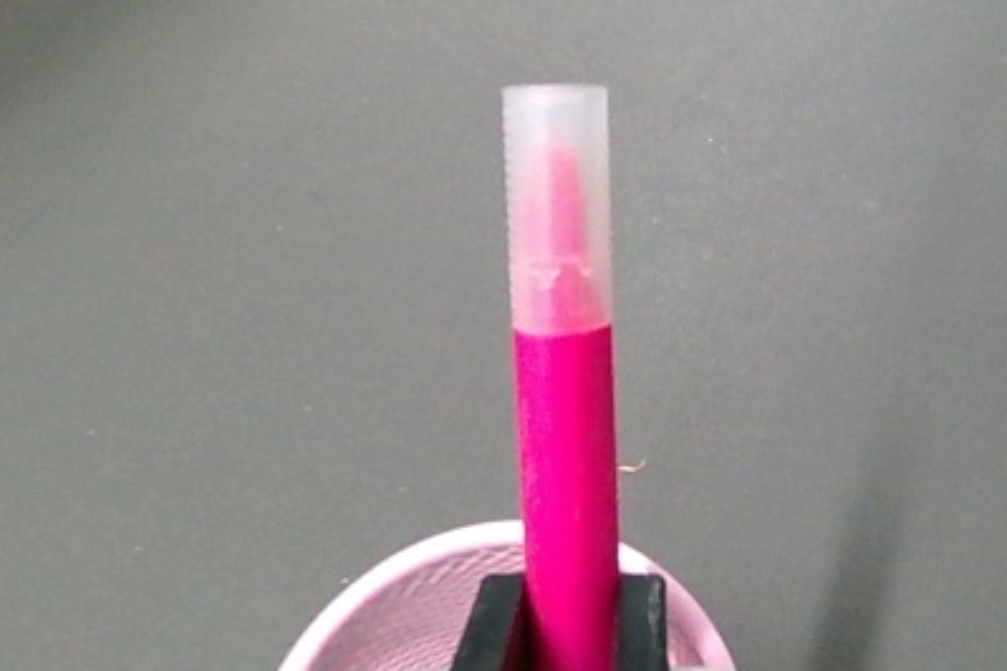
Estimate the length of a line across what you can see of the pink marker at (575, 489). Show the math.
Physical size ≈ 1.5 cm
Edge pixels: (521, 491), (617, 488)
Size in pixels = √((617 − 521)² + (491 − 488)²) = 96 px
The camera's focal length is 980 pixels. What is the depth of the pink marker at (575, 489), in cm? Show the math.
Depth = focal length × physical size ÷ size in pixels = 980 × 1.5 ÷ 96 = 15.3 cm
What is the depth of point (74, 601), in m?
0.298
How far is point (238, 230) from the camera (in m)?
0.394
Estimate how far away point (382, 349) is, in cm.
35.2
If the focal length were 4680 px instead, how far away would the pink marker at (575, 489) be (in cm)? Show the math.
Depth = focal length × physical size ÷ size in pixels = 4680 × 1.5 ÷ 96 = 73.1 cm
